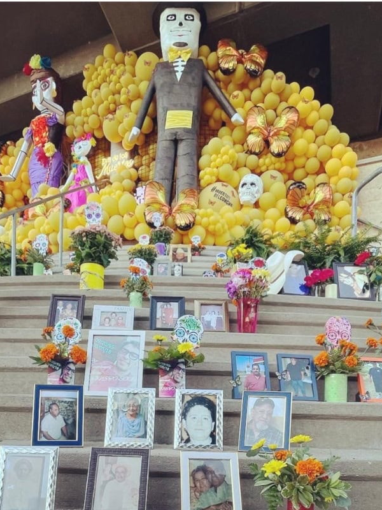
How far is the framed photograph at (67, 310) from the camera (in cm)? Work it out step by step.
Edge pixels: (48, 311), (84, 311)
True size ≈ 24.8 cm
Apparent size = 84 - 48 = 36 px
Focal length ≈ 610 px
Depth = focal length * true size / apparent size = 610 * 24.8 / 36 = 420.2 cm
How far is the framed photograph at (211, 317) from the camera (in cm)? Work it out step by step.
Edge pixels: (194, 314), (228, 314)
True size ≈ 24.1 cm
Apparent size = 228 - 194 = 34 px
Depth = focal length * true size / apparent size = 610 * 24.1 / 34 = 432.4 cm
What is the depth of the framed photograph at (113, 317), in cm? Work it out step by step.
Edge pixels: (92, 317), (134, 318)
True size ≈ 28.1 cm
Apparent size = sqrt((134 - 92)^2 + (318 - 317)^2) = 42 px
Depth = focal length * true size / apparent size = 610 * 28.1 / 42 = 408.1 cm
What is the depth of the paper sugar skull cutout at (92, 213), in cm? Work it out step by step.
Edge pixels: (93, 201), (93, 225)
True size ≈ 20.7 cm
Apparent size = 225 - 201 = 24 px
Depth = focal length * true size / apparent size = 610 * 20.7 / 24 = 526.1 cm
